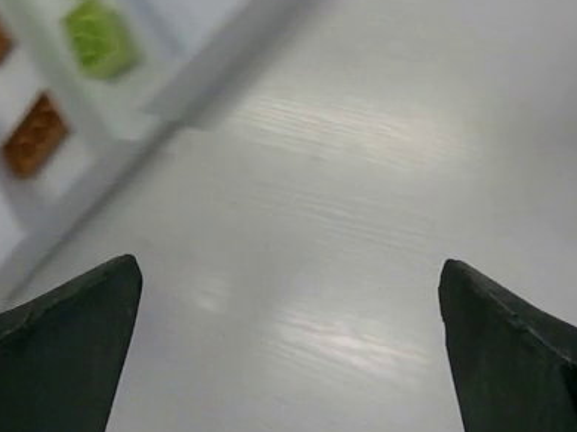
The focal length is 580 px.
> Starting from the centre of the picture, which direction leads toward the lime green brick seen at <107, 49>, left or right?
left
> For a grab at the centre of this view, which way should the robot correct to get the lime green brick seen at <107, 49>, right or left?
left
